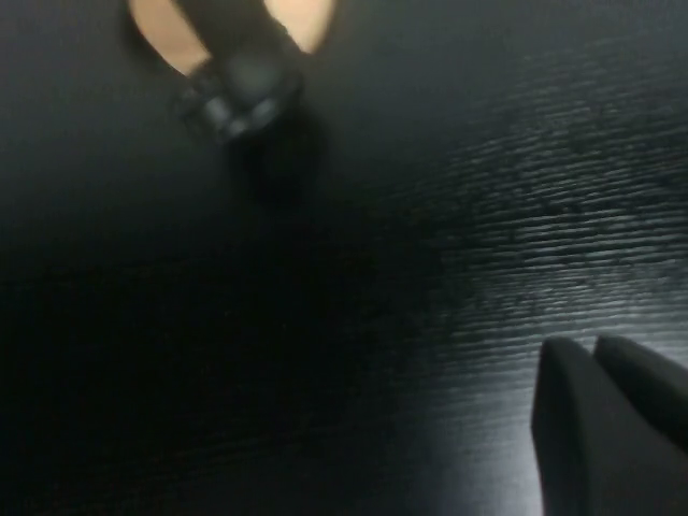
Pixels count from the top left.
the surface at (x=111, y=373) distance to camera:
34.6 cm
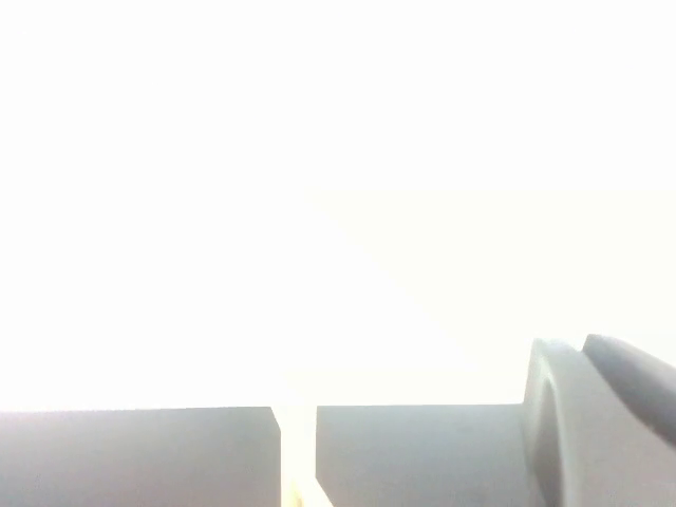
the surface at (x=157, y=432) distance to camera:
65.7 cm
